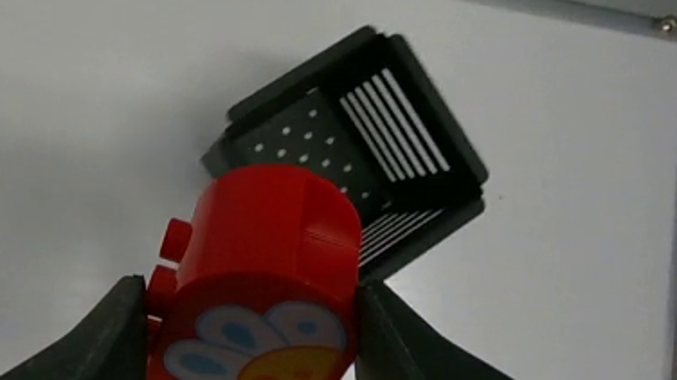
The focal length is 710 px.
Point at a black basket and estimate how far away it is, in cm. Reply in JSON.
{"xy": [359, 116], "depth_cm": 34.3}
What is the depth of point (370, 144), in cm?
35.2
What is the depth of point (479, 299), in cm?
38.9
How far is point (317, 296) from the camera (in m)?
0.133
